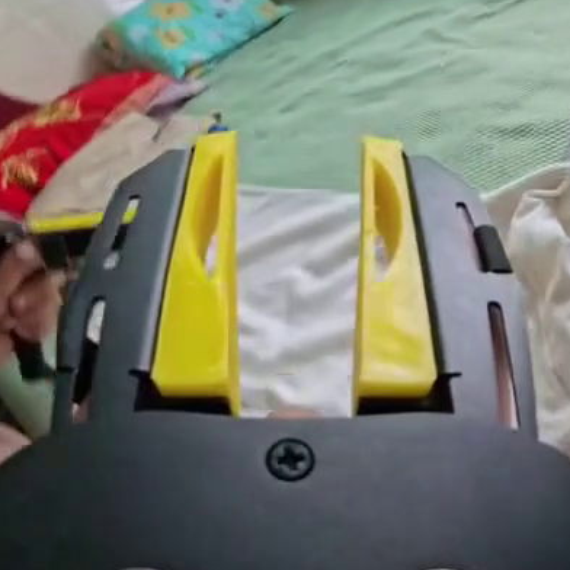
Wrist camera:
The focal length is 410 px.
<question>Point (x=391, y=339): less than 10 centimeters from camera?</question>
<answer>yes</answer>
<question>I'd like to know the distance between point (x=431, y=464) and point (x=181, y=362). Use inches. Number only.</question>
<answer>1.7</answer>
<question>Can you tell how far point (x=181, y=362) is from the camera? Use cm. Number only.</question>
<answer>7.0</answer>
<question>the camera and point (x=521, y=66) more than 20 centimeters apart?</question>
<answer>yes</answer>
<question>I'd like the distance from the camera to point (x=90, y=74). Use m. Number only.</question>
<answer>0.921</answer>
